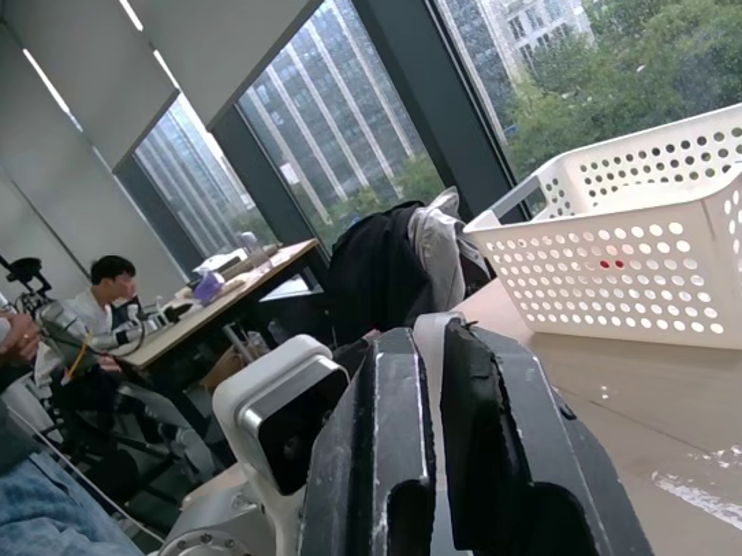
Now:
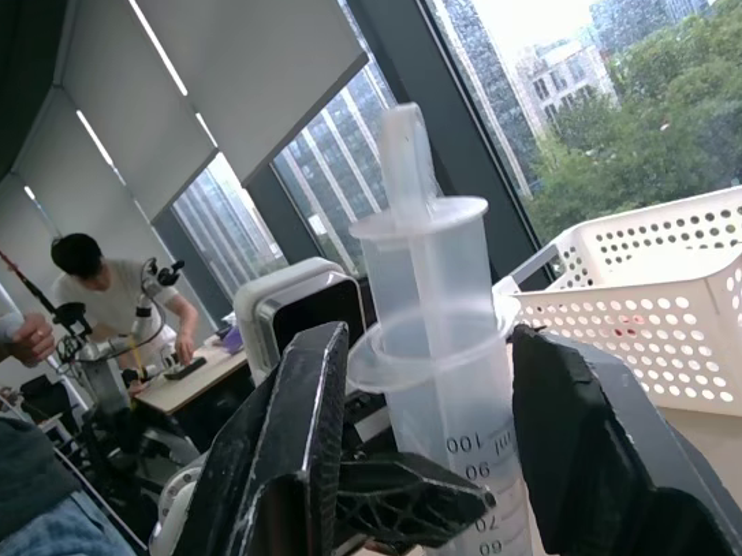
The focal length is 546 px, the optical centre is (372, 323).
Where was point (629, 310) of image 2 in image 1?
[618, 240]
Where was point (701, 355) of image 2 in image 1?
[693, 285]
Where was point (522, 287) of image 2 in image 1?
[503, 221]
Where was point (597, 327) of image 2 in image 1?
[583, 259]
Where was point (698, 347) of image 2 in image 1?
[691, 277]
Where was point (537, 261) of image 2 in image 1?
[517, 195]
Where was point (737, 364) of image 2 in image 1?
[730, 293]
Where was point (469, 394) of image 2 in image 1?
moved
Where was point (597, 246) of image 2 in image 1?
[581, 177]
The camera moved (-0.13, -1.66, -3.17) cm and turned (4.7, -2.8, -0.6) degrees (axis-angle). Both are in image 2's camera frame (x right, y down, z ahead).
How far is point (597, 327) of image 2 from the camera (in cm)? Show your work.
Match in image 1: (583, 259)
Lens distortion: small
Corrected for the turn = (583, 259) rotated by (-4.7, 2.8, 0.6) degrees = (613, 306)
Shift in y = 306 − 327 = -21 px
Pixels from centre = 306 − 323 = -17 px
Depth = (focal length × move down − pixels from centre × move ahead) ÷ shift = (546 × (-1.66) − (-17) × (-3.17)) ÷ (-21) = (-906.36 − 53.89) ÷ (-21) = -960.25 ÷ (-21) = 45.7 cm
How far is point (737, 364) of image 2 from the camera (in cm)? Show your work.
Match in image 1: (730, 293)
Lens distortion: small
Corrected for the turn = (730, 293) rotated by (-4.7, 2.8, 0.6) degrees = (769, 342)
Shift in x = 769 − 737 = 32 px
Pixels from centre = 769 − 372 = 397 px
Depth = (focal length × move right − pixels from centre × move ahead) ÷ shift = (546 × (-0.13) − 397 × (-3.17)) ÷ 32 = (-70.98 − (-1258.49)) ÷ 32 = 1187.51 ÷ 32 = 37.1 cm
